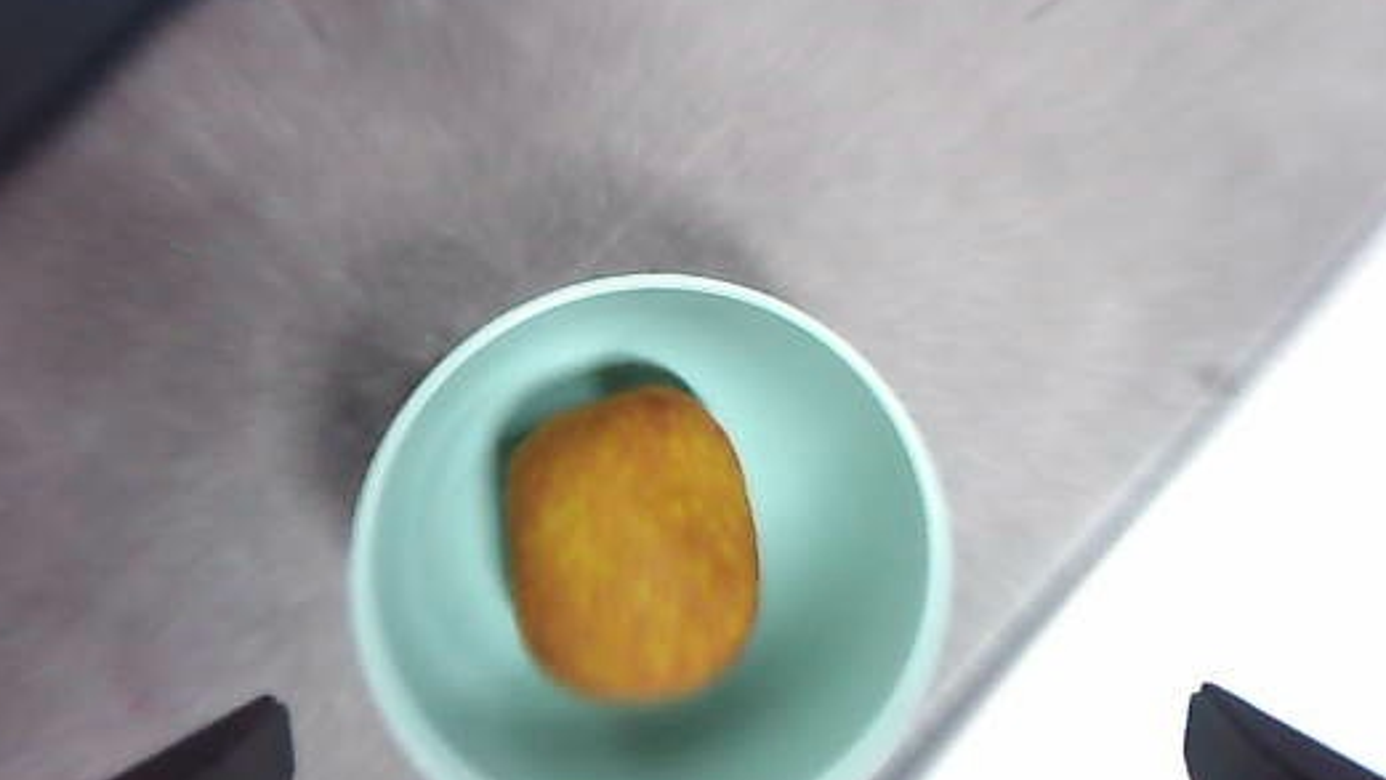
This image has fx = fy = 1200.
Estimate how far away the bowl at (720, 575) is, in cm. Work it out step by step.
Real size ~ 12.3 cm
Edge pixels: (349, 575), (948, 575)
Apparent size = 948 - 349 = 599 px
Depth = focal length * real size / apparent size = 1200 * 12.3 / 599 = 24.6 cm
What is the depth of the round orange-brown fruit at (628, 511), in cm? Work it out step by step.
Real size ~ 6.7 cm
Edge pixels: (616, 395), (649, 697)
Apparent size = sqrt((649 - 616)**2 + (697 - 395)**2) = 304 px
Depth = focal length * real size / apparent size = 1200 * 6.7 / 304 = 26.4 cm
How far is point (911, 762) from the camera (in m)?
0.32
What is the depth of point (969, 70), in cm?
32.0
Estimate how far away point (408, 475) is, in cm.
25.3
